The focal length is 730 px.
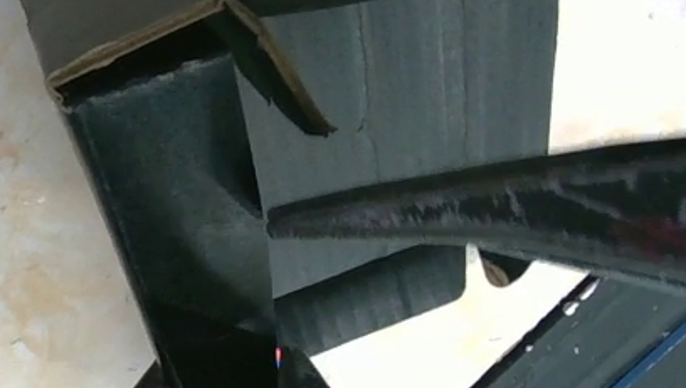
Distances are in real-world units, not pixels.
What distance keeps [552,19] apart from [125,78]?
6.02 inches

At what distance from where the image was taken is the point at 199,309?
0.381 ft

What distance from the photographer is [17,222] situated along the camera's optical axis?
0.183m

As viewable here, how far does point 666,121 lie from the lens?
0.260 m

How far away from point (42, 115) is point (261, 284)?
0.286ft

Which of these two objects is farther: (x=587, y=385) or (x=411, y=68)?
(x=587, y=385)

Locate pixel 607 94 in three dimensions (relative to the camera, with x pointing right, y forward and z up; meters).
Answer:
(0.080, 0.244, 0.030)

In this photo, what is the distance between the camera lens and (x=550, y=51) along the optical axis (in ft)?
0.729

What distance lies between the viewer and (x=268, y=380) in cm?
13.2

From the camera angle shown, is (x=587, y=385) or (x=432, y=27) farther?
(x=587, y=385)

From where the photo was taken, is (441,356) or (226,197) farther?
(441,356)

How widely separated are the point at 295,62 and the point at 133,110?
3.93 inches

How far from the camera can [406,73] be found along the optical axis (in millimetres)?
206

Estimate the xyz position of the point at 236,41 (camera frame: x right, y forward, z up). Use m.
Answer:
(-0.015, 0.100, 0.020)

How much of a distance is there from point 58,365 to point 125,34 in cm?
15.2

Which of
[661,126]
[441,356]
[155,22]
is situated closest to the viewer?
[155,22]

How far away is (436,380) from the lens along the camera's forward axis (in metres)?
0.287

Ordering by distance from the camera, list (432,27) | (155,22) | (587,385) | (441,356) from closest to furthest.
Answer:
(155,22) → (432,27) → (441,356) → (587,385)

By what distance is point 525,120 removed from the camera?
0.753 ft

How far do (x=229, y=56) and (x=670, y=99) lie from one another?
19.7 centimetres

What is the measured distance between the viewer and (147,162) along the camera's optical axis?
0.325 feet

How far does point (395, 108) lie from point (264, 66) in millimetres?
112

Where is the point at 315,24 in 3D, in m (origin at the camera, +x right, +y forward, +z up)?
(-0.008, 0.188, 0.042)
